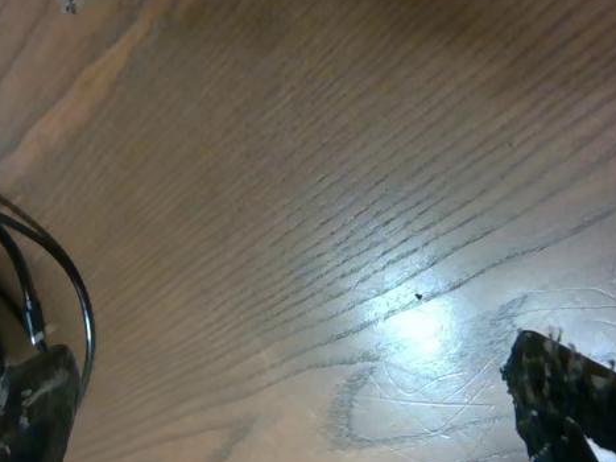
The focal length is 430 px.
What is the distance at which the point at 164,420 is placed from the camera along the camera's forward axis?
0.871 feet

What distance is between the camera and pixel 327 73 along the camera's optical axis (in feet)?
0.570

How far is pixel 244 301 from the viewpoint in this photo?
0.722 ft

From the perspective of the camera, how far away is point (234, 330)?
0.748 ft

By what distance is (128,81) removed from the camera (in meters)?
0.196

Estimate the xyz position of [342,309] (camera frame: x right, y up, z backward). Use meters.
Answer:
(0.016, -0.038, -0.208)

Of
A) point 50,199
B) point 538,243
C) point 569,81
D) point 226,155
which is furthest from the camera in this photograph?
point 50,199

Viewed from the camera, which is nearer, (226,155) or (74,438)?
(226,155)

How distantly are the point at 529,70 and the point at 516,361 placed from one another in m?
0.111

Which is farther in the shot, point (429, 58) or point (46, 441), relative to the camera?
point (429, 58)

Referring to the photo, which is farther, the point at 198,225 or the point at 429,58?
the point at 198,225

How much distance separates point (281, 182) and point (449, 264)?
0.081 meters

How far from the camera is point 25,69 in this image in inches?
8.15

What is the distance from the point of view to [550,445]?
0.085 metres

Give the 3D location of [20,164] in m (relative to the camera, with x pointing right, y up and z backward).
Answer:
(-0.161, 0.037, -0.228)

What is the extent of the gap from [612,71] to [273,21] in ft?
0.405

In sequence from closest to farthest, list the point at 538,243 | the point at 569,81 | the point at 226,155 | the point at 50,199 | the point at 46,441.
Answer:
the point at 46,441, the point at 569,81, the point at 538,243, the point at 226,155, the point at 50,199

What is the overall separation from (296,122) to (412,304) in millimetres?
97

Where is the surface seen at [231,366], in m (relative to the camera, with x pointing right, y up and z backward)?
(-0.043, -0.075, -0.237)

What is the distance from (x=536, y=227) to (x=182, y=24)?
16.9cm

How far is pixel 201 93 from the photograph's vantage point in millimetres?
189

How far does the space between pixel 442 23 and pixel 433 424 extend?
0.595 ft

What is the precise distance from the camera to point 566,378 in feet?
0.257
